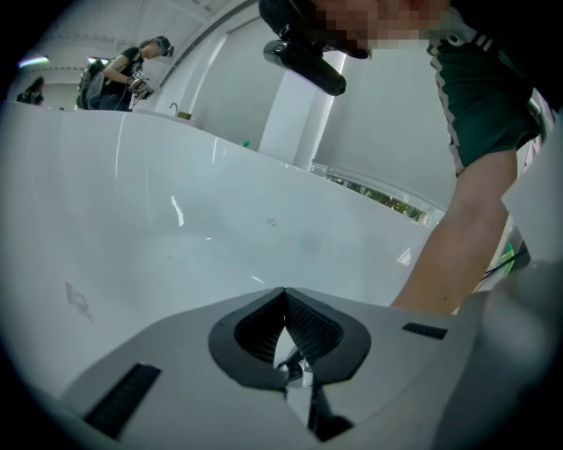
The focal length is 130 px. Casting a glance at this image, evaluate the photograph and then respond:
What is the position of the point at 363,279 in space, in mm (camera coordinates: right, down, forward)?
(247, 164, 358)

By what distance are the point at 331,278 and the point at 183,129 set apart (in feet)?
3.18

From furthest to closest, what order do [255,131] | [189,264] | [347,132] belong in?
[255,131] → [347,132] → [189,264]

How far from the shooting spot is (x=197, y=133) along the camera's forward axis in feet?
1.81

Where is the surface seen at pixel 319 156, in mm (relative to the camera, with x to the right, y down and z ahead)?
(176, -342, 589)

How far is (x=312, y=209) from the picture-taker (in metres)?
0.40

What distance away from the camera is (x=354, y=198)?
346 millimetres

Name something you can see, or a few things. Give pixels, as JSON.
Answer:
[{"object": "person", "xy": [132, 66]}]

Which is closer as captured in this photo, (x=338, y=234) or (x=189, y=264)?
(x=338, y=234)

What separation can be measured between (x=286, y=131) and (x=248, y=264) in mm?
570

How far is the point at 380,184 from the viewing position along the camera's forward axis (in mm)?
493

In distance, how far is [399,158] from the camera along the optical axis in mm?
416

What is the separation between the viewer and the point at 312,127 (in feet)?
1.60

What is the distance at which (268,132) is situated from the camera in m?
0.52

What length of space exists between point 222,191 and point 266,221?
263 millimetres

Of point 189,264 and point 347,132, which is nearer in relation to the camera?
point 189,264

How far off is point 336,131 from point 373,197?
36.0cm

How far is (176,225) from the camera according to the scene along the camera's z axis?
52.3cm
